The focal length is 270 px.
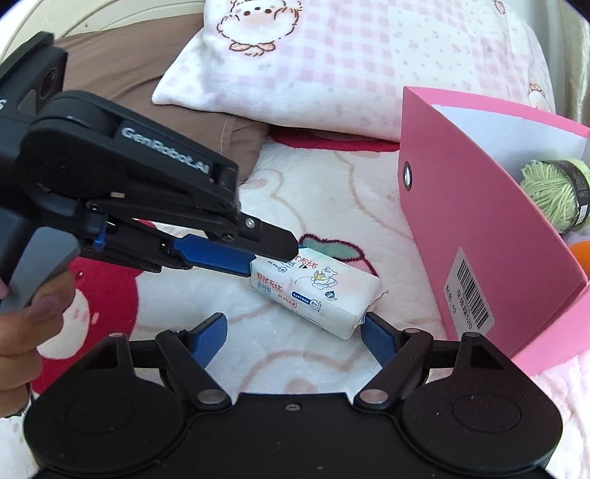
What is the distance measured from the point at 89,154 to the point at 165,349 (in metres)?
0.07

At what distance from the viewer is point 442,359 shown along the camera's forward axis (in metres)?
0.08

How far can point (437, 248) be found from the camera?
0.537 feet

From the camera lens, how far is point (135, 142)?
0.07 meters

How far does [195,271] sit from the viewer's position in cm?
22.0

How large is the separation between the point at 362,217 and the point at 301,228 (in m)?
0.06

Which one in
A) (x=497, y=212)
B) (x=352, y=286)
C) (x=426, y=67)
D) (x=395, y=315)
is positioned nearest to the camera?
(x=497, y=212)

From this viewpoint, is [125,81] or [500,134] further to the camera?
[125,81]

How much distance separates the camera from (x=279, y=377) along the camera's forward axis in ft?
0.49

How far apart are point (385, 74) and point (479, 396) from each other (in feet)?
1.13

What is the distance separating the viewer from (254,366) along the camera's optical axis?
0.16 meters

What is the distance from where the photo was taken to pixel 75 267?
9.34 inches

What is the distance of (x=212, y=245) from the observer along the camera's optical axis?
0.16m

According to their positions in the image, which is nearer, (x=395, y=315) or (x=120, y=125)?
(x=120, y=125)

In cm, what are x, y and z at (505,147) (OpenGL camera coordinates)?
(21.9, 11.1, -20.4)

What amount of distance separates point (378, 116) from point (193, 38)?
273 millimetres

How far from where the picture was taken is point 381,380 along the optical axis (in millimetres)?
63

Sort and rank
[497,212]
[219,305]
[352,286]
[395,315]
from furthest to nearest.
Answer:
[219,305] → [395,315] → [352,286] → [497,212]

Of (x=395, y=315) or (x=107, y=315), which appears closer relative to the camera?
(x=395, y=315)

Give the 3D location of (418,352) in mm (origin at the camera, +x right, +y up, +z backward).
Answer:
(39, -30, -76)

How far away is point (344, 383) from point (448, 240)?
4.05 inches

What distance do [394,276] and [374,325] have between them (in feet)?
0.28

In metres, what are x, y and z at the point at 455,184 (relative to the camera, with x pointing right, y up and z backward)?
(0.089, 0.039, -0.128)
